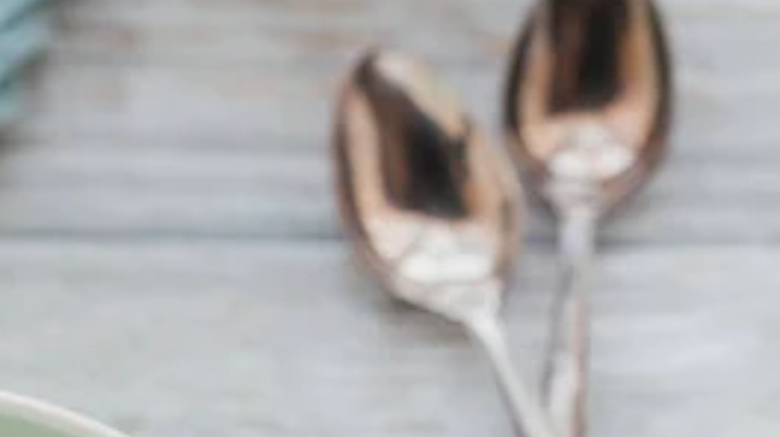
The width across the spoon bowl at x=423, y=190 works out to 3 cm.
Lengthwise, the spoon bowl at x=423, y=190 comes in at around 5 cm.
The silver spoon at x=577, y=175 appears at a camera distance of 70 cm.
